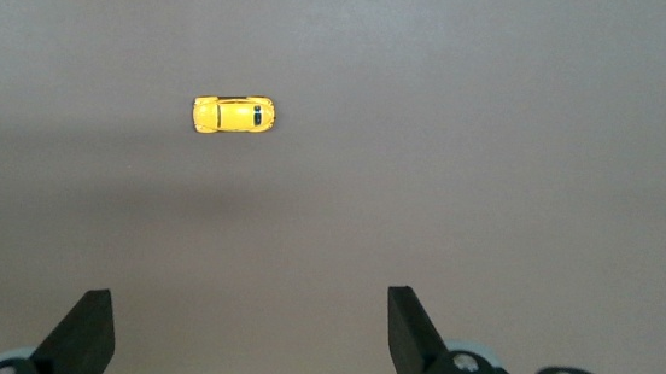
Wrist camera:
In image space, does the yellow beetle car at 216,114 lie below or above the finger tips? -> Above.
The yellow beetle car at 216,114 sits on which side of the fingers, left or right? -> Left.
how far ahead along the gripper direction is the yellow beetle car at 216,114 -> Approximately 17.0 inches.
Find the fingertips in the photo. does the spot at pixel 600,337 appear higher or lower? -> Lower.
